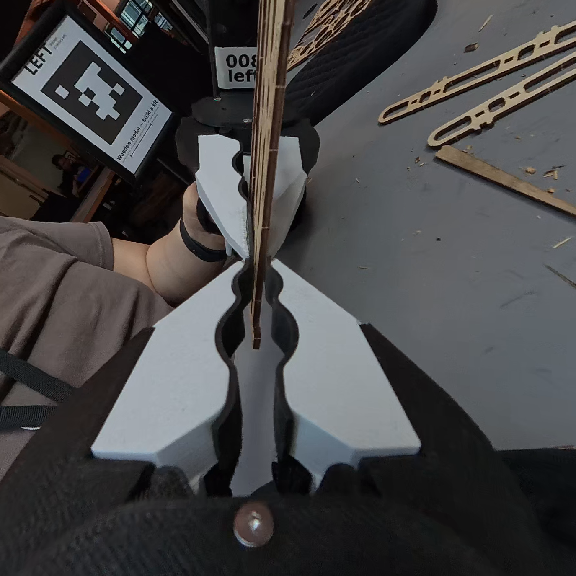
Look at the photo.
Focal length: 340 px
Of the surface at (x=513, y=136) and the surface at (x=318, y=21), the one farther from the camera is the surface at (x=318, y=21).
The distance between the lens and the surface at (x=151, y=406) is 7.0 cm.
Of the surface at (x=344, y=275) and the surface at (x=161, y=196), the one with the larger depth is the surface at (x=161, y=196).
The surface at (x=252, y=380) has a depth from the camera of 21.7 cm.
